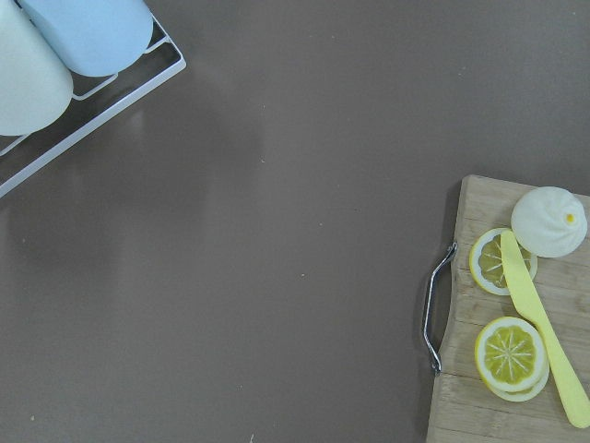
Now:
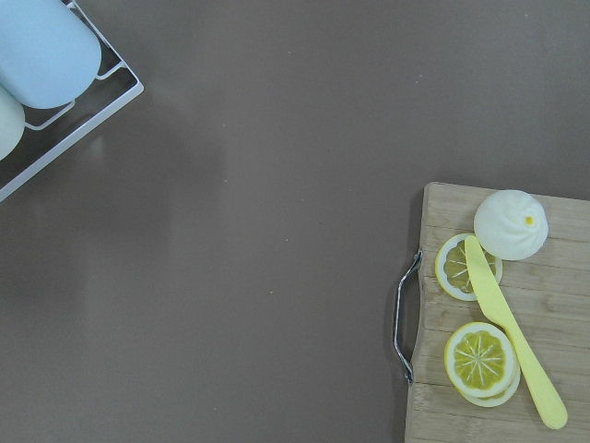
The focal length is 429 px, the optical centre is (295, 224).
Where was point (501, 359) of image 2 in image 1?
[531, 355]
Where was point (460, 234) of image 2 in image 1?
[497, 229]
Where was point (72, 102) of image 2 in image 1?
[115, 75]
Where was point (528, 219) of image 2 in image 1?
[569, 216]
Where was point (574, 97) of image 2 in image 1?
out of view
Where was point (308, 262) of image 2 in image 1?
[341, 248]
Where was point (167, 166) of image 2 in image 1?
[205, 144]
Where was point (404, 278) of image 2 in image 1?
[436, 269]
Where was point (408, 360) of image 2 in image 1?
[437, 350]
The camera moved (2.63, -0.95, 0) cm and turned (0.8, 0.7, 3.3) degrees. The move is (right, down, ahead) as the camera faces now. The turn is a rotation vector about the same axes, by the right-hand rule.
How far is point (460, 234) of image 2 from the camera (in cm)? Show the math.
Match in image 1: (497, 229)
Lens distortion: small
With the camera's turn undone = (497, 229) rotated by (-0.8, -0.7, -3.3) degrees = (491, 224)
Disparity in x = 491 - 460 = 31 px
Pixels from centre = 491 - 295 = 196 px
Depth = (focal length * move right - pixels from centre * move ahead) / disparity = (429 * 2.63 - 196 * 0) / 31 = (1128.27 - 0) / 31 = 1128.27 / 31 = 36.4 cm
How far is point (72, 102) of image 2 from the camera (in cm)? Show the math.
Match in image 1: (115, 75)
Lens distortion: small
With the camera's turn undone = (115, 75) rotated by (-0.8, -0.7, -3.3) degrees = (102, 92)
Disparity in x = 102 - 72 = 30 px
Pixels from centre = 102 - 295 = -193 px
Depth = (focal length * move right - pixels from centre * move ahead) / disparity = (429 * 2.63 - (-193) * 0) / 30 = (1128.27 - 0) / 30 = 1128.27 / 30 = 37.6 cm
